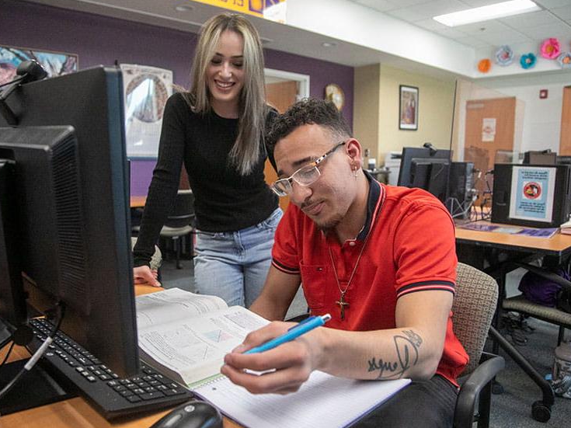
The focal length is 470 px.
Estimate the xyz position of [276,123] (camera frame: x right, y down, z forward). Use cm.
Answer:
(-2, -22, 115)

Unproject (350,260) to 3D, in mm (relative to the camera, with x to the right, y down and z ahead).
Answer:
(156, 112, 1143)

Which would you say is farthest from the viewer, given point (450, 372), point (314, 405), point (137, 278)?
point (137, 278)

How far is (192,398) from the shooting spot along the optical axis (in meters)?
0.72

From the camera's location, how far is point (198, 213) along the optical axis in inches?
66.0

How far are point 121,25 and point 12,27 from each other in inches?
39.7

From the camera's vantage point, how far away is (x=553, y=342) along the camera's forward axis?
308 centimetres

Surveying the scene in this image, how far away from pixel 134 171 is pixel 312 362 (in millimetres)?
4584

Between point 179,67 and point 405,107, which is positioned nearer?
point 179,67

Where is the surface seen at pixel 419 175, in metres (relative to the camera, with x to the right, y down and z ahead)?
(0.77, -0.22, 2.76)

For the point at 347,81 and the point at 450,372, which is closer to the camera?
the point at 450,372

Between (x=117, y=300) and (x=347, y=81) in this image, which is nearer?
(x=117, y=300)

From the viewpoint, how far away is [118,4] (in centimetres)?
407

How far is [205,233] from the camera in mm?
1659

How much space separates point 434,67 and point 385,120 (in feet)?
3.70

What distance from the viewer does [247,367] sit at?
0.59 meters

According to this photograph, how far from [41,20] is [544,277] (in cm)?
432

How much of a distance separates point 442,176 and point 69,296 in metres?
2.74

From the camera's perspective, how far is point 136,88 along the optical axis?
4776 millimetres

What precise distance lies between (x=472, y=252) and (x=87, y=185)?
8.51ft

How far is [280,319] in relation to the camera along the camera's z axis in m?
1.29

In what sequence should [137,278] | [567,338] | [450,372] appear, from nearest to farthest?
[450,372] < [137,278] < [567,338]

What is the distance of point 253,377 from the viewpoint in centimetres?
60
